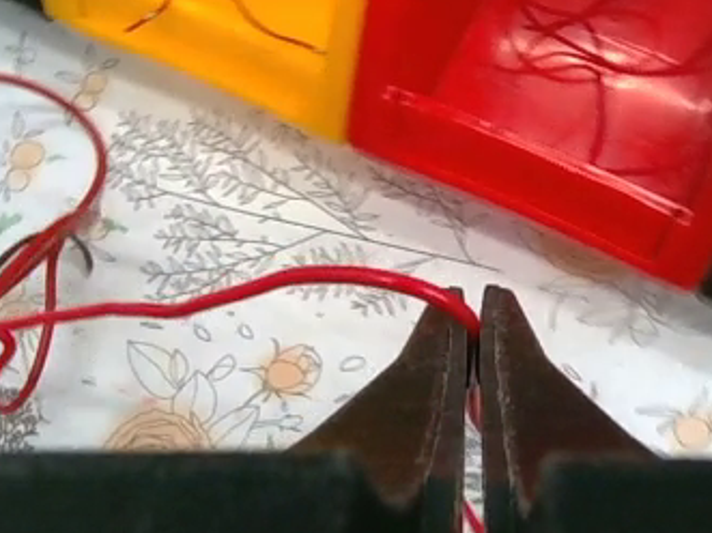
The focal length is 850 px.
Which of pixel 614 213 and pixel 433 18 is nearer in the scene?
pixel 614 213

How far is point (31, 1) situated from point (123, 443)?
15.8cm

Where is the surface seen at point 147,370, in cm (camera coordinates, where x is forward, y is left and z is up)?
(30.9, 7.1, -3.5)

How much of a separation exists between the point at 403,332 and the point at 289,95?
88 millimetres

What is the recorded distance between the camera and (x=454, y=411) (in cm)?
9.3

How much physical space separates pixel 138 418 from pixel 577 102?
0.615 feet

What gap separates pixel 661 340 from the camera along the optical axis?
272mm

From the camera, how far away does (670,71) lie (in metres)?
0.285

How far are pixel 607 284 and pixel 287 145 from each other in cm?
12.6

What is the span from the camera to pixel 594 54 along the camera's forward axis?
0.961 feet

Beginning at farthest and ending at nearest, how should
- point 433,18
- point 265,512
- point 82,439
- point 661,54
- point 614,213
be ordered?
1. point 82,439
2. point 661,54
3. point 433,18
4. point 614,213
5. point 265,512

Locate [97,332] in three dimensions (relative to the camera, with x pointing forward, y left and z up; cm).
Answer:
(31.6, 8.9, -2.2)

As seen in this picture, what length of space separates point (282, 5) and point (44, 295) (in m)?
0.137

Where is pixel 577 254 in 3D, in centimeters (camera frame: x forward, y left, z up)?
(28.4, -7.6, 0.4)

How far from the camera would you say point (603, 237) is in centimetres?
25.0

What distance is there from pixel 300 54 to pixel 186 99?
0.240 feet

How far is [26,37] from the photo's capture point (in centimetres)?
34.7

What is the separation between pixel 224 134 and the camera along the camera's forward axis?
0.321 m

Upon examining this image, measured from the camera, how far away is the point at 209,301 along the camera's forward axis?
308 mm

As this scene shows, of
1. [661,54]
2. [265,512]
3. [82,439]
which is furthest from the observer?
[82,439]

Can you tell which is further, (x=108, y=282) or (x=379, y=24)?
(x=108, y=282)

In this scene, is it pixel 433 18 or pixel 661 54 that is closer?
pixel 433 18

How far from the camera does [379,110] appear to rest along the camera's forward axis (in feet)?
0.863
